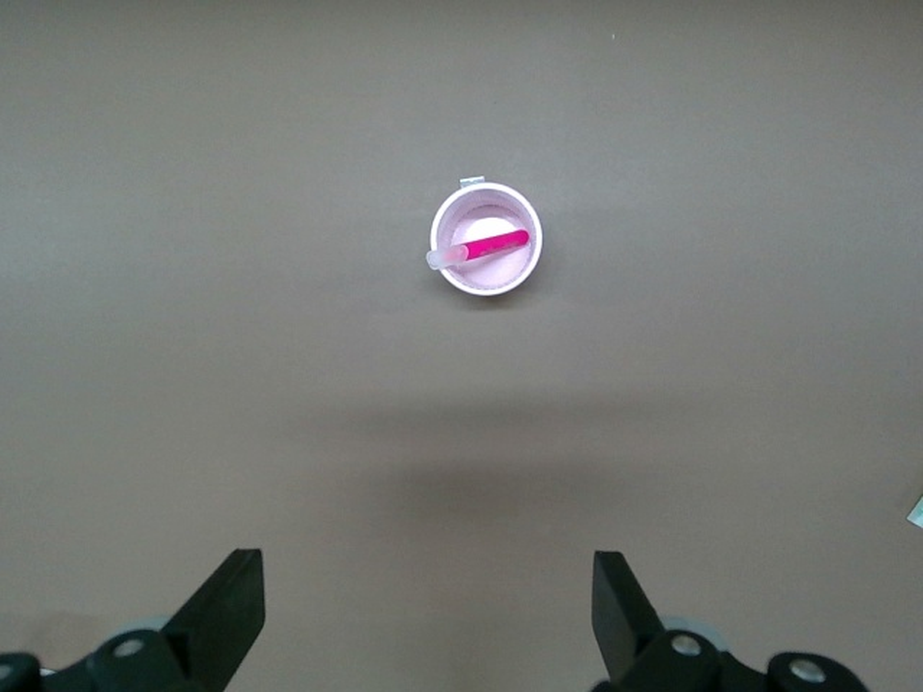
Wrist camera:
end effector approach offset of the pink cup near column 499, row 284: 14.1 inches
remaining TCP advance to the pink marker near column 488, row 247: 13.1 inches
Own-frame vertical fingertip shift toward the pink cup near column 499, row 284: Up
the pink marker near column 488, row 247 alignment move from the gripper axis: Right by 1.1 inches / up by 4.9 inches
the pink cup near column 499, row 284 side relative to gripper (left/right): Right
